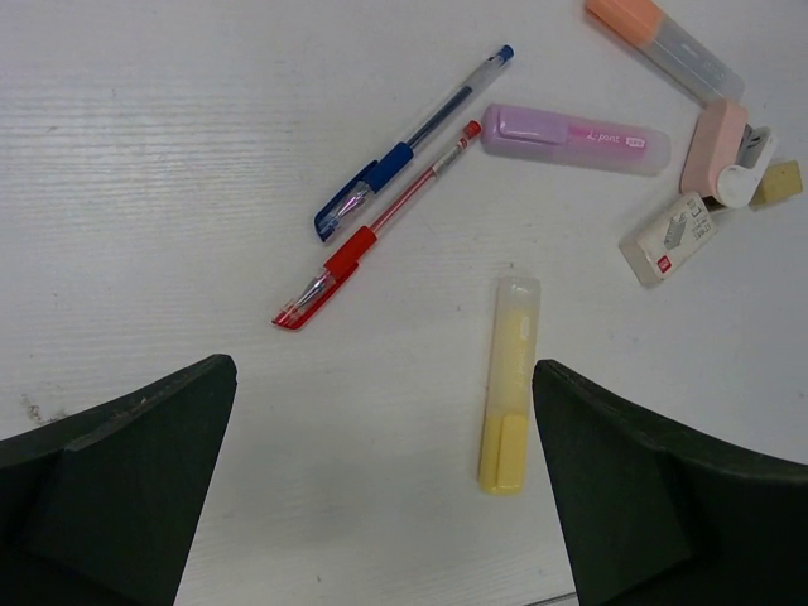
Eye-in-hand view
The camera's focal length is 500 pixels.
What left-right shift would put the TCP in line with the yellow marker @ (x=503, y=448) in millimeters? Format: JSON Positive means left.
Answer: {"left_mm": -60}
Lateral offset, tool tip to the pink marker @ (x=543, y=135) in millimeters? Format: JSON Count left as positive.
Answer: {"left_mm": -82}
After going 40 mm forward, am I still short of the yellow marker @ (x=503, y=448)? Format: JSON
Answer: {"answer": false}
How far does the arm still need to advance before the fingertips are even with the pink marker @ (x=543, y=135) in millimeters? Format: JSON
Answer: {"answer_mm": 158}
